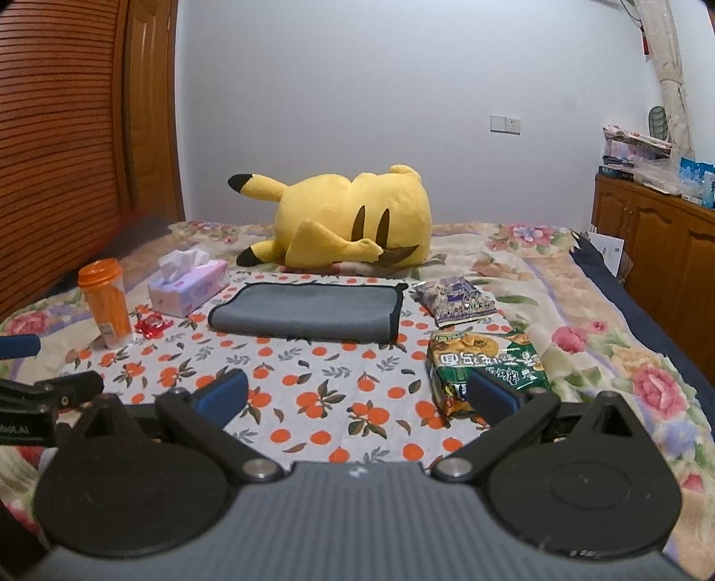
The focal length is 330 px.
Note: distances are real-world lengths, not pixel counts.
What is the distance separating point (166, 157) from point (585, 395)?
87.69 inches

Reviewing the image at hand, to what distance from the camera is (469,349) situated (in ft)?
1.246

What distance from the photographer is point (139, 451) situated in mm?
52

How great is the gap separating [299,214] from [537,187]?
1475mm

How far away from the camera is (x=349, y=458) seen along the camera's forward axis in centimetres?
28.3

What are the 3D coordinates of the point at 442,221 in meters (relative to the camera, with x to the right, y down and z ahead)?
(0.467, -0.400, 1.773)

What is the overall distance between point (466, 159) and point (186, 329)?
160.5 centimetres

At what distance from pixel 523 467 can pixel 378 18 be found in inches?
78.15

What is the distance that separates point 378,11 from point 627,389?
6.388ft

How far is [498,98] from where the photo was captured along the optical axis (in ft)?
4.692

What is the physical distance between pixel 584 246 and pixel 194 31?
241.9 centimetres

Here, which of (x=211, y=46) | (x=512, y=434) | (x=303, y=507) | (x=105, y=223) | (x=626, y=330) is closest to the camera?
(x=303, y=507)

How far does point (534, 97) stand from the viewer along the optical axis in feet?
4.522

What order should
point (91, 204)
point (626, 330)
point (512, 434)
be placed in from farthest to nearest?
point (91, 204) > point (626, 330) > point (512, 434)

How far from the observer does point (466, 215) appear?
68.29 inches

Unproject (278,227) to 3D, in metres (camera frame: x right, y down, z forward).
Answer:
(-0.195, -0.159, 0.784)

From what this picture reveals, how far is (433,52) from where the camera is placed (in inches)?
54.28

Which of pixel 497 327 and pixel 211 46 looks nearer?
pixel 497 327

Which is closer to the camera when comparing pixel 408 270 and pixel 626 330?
pixel 626 330

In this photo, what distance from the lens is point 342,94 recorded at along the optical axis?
5.115 feet

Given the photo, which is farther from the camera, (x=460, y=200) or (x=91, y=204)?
(x=460, y=200)

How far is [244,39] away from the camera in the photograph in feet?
4.775

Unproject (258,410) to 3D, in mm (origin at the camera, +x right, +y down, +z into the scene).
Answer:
(-111, 132, 342)
